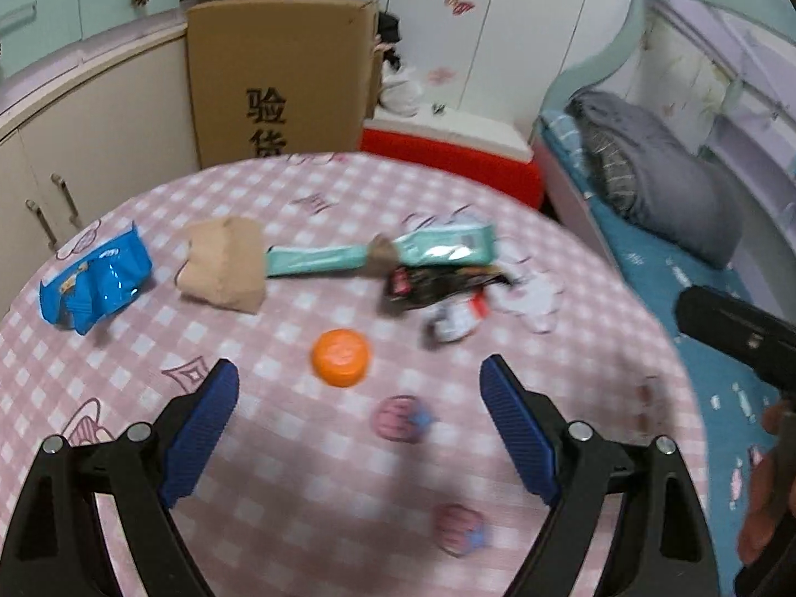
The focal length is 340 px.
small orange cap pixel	(x=340, y=357)
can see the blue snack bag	yes
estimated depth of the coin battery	can't see any coin battery
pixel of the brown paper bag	(x=226, y=266)
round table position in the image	(x=300, y=481)
